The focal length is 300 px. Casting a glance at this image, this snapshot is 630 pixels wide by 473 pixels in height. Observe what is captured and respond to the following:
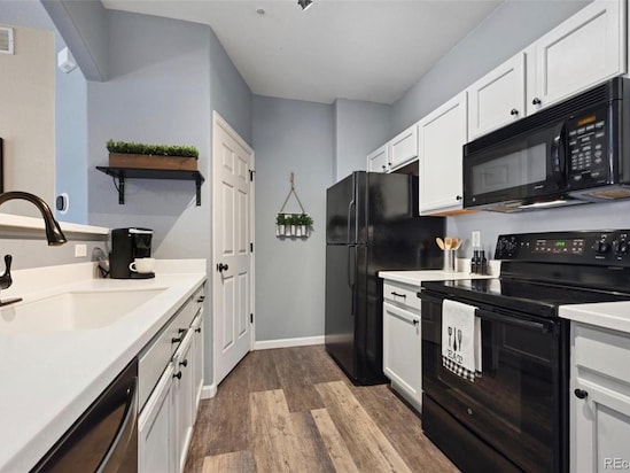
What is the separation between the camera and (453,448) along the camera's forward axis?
1526 mm

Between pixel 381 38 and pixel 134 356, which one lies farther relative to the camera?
pixel 381 38

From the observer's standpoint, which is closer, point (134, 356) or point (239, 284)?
point (134, 356)

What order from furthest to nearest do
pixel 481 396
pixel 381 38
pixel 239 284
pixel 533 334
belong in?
pixel 239 284, pixel 381 38, pixel 481 396, pixel 533 334

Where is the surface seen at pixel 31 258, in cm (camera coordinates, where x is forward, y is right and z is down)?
(128, -122, 10)

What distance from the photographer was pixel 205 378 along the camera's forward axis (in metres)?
2.22

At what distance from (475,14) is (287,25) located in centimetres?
132

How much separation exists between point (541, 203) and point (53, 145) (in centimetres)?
313

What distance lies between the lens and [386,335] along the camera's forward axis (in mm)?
2283

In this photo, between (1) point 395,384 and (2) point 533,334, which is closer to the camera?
(2) point 533,334

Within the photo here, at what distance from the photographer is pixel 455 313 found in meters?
1.47

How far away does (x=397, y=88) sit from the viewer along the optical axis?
309cm

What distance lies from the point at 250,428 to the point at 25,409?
1763 millimetres

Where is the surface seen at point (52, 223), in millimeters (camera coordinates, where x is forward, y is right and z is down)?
(991, -874, -44)

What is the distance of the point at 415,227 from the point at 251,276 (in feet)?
5.54

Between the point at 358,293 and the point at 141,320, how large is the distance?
5.99 feet

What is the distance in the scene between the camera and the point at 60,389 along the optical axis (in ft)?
1.32

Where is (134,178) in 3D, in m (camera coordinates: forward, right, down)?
(2.10, -1.26, -0.41)

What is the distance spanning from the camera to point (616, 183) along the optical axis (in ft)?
3.82

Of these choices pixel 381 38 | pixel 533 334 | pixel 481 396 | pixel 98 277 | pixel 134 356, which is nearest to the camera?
pixel 134 356

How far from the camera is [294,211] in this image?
333cm

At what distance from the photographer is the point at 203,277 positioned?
1920 mm

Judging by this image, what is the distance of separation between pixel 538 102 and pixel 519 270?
900 mm
